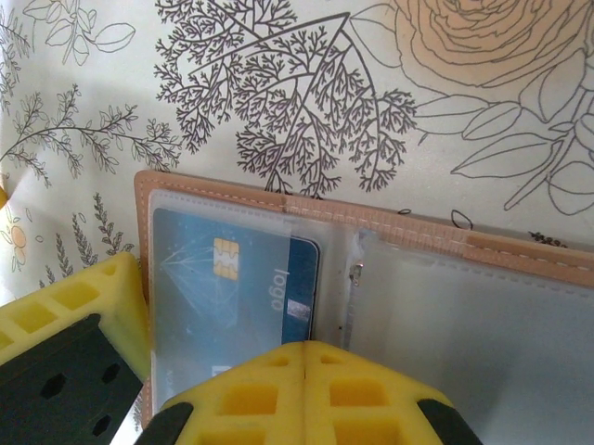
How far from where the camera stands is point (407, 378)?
0.232 feet

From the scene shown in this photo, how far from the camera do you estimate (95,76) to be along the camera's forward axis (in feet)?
0.414

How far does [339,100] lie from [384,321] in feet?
0.178

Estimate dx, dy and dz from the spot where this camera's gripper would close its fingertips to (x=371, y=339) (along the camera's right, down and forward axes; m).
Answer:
(0.017, -0.006, -0.002)

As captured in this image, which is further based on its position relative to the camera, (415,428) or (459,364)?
(459,364)

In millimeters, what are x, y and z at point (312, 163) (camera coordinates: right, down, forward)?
(3, -15, 92)

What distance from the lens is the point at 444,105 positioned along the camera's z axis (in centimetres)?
7.5

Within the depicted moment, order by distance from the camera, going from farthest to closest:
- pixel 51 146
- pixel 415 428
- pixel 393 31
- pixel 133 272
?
1. pixel 51 146
2. pixel 133 272
3. pixel 393 31
4. pixel 415 428

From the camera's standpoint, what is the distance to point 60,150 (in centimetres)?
14.5

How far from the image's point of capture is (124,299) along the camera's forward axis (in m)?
0.107

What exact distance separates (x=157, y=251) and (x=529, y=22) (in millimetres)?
111

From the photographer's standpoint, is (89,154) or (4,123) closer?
(89,154)

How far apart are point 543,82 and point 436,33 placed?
2.2 centimetres

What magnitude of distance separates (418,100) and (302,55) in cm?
3.1

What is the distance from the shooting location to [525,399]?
0.077m

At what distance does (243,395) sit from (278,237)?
0.127ft

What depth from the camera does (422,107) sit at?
0.077 metres

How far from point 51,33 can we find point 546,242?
17.1 cm

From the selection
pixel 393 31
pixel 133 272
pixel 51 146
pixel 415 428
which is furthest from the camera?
pixel 51 146

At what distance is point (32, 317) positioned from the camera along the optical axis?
0.096 m

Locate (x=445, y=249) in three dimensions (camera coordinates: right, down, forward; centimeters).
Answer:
(3.2, 0.6, 8.0)

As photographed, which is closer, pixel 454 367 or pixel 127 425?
pixel 454 367

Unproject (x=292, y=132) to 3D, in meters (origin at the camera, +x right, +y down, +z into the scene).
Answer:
(-0.002, -0.023, 0.093)

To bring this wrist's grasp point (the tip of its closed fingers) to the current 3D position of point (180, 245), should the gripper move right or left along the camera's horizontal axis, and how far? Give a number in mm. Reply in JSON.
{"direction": "left", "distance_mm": 38}

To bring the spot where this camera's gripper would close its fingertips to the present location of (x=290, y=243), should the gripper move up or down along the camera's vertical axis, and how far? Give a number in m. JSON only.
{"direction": "up", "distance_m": 0.030}

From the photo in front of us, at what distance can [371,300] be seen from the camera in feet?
0.292

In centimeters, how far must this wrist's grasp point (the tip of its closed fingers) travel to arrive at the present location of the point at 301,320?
1.0
